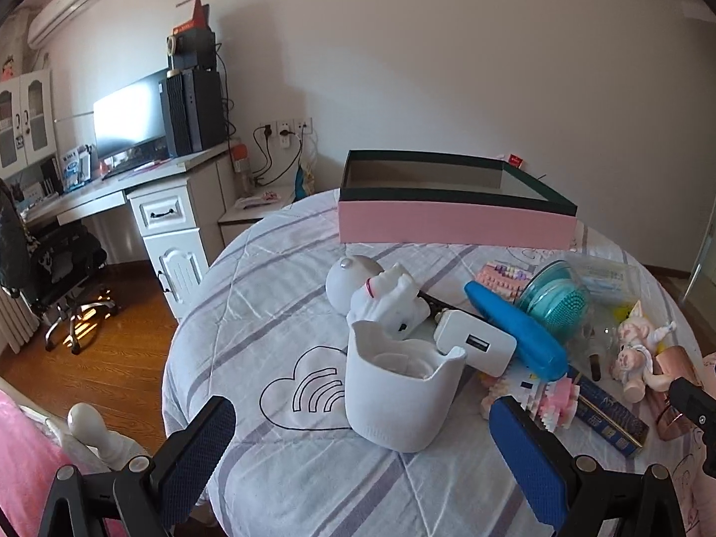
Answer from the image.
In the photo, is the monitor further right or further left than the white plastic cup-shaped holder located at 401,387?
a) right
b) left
b
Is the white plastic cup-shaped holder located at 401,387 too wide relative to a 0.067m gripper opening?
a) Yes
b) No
b
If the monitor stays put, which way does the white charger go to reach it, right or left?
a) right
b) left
b
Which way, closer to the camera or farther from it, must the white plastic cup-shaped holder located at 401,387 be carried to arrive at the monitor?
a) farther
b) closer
a
